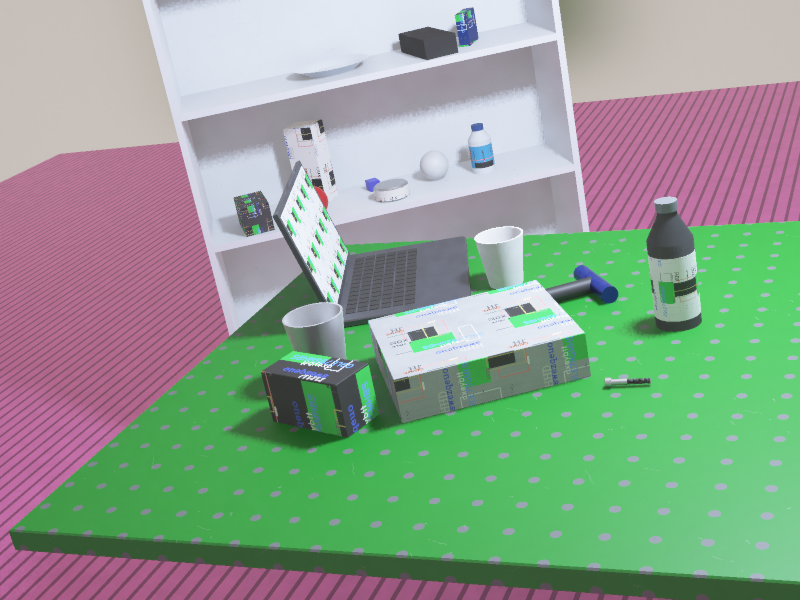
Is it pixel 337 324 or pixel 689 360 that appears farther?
pixel 337 324

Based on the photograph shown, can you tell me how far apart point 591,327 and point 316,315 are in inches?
15.29

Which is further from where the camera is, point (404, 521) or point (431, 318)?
point (431, 318)

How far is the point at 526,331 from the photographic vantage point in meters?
1.50

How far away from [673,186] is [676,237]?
124.24 inches

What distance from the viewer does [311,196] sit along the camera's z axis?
6.543 feet

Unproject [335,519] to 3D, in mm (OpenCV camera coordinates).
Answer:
(-71, 242, 1279)

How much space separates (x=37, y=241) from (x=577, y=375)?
459.5cm

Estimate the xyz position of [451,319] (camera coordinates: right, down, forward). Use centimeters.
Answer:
(7.1, 2.7, 158.7)

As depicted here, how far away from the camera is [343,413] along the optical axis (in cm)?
144.2

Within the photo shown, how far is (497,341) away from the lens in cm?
149.0

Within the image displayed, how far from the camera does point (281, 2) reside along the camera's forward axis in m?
2.79

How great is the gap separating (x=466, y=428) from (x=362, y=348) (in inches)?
13.14

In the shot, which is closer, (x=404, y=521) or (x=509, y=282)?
(x=404, y=521)

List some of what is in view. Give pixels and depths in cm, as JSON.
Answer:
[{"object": "box", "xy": [320, 393], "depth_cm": 145.2}, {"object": "cup", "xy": [317, 335], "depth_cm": 157.2}]

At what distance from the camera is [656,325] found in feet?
5.22

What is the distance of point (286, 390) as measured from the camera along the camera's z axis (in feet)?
4.90

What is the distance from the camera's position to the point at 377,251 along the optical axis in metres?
2.08
